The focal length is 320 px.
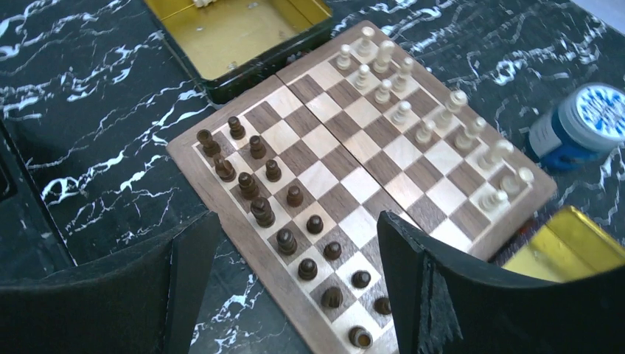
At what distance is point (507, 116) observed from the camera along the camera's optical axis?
378mm

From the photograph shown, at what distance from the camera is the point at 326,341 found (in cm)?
26.3

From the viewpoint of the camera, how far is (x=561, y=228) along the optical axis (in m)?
0.305

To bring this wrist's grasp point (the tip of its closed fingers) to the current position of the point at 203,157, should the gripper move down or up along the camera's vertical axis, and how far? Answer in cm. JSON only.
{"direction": "up", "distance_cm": 4.1}

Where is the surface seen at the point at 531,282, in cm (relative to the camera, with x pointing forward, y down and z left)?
(6.5, 2.1, -4.5)

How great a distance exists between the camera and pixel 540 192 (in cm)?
31.6

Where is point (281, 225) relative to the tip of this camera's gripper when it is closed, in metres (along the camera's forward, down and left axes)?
(0.149, 0.024, 0.022)

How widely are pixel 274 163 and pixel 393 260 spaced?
0.623ft

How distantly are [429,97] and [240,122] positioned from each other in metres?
0.208

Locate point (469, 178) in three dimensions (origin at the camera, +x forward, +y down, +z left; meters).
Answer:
(0.320, -0.002, -0.157)

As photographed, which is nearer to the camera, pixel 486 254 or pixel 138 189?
pixel 486 254

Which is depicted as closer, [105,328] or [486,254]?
[105,328]

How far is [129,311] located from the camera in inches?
2.99

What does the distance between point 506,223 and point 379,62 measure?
0.693 ft

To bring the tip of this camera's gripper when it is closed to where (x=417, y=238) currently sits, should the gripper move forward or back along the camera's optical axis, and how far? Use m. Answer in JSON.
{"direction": "back", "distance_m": 0.044}

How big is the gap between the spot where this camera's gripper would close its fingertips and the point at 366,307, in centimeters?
16.2

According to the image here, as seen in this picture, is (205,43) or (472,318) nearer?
(472,318)

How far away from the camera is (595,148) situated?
0.304 meters

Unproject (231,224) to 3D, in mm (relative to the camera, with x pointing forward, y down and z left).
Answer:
(297, 41, 76)

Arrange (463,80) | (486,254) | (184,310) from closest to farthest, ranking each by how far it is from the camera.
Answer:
(184,310), (486,254), (463,80)

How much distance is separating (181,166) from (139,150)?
7.1cm

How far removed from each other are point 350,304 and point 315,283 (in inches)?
1.38

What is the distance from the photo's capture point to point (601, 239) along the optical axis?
0.279 metres

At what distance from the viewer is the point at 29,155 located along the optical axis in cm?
34.6

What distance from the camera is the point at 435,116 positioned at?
1.126ft

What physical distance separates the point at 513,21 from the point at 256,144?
1.316ft

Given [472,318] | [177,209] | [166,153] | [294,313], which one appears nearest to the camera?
[472,318]
